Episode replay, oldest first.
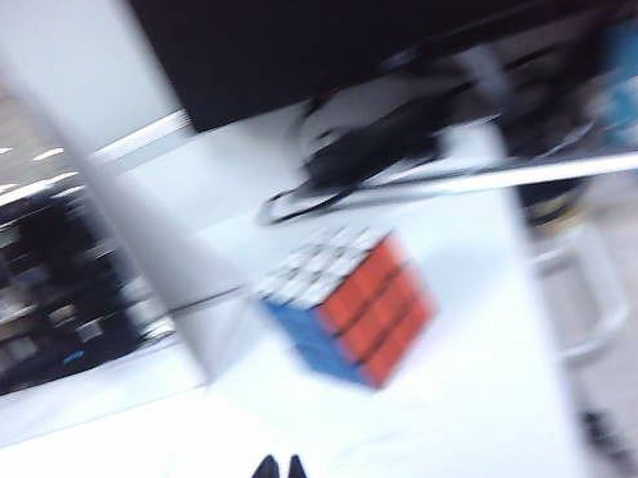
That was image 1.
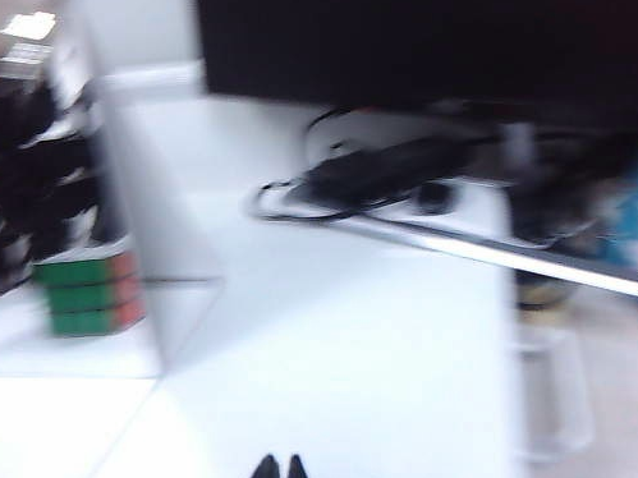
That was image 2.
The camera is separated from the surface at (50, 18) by 277 millimeters.
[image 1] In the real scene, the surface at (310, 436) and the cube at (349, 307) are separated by 66 millimeters, point to point.
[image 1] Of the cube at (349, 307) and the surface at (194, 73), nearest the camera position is the cube at (349, 307).
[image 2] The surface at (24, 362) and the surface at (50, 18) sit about 208 millimeters from each other.
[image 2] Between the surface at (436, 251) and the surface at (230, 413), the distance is 191 millimeters.
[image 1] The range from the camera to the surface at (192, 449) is 313 millimeters.
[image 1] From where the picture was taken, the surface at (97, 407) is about 388 millimeters away.
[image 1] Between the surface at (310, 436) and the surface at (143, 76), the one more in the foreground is the surface at (310, 436).
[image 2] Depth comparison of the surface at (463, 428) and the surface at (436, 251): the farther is the surface at (436, 251).
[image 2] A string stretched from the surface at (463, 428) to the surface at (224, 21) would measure 423 millimeters.
